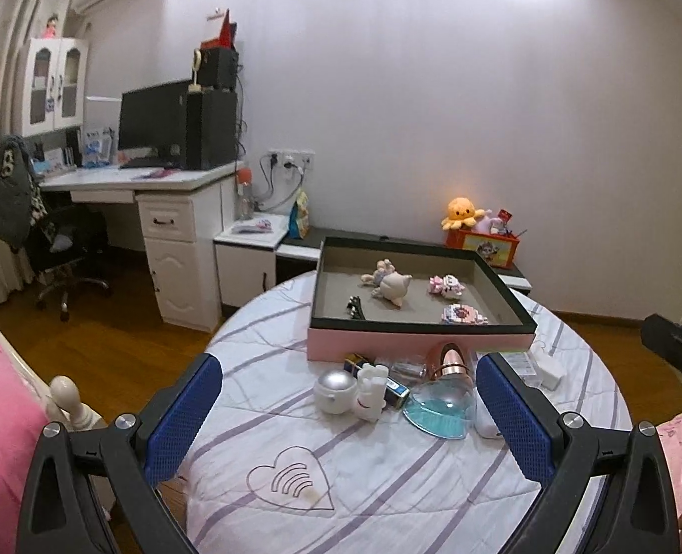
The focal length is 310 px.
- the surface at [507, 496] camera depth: 18.7 cm
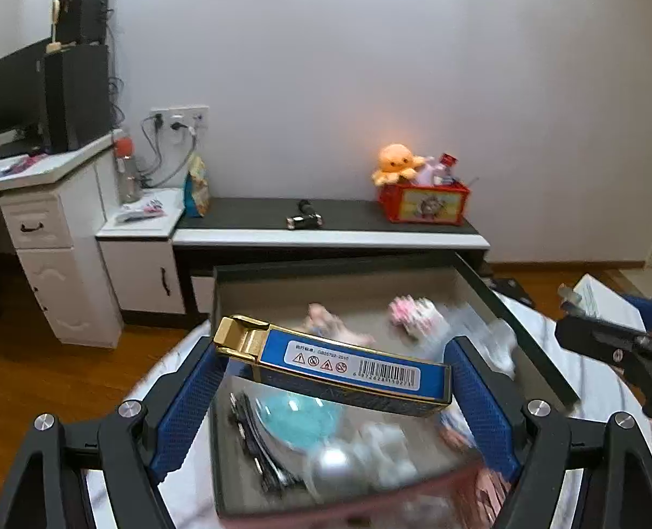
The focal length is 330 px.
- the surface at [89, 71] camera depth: 79.4 cm
